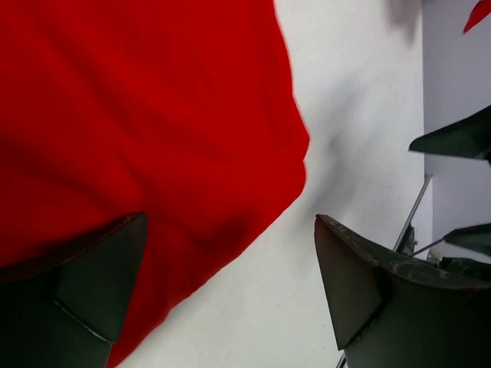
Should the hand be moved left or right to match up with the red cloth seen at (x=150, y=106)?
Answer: That's left.
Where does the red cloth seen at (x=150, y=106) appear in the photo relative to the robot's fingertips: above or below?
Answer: In the photo, the red cloth seen at (x=150, y=106) is above the robot's fingertips.
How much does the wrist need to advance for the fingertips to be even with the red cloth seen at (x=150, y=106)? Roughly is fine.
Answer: Approximately 4cm.
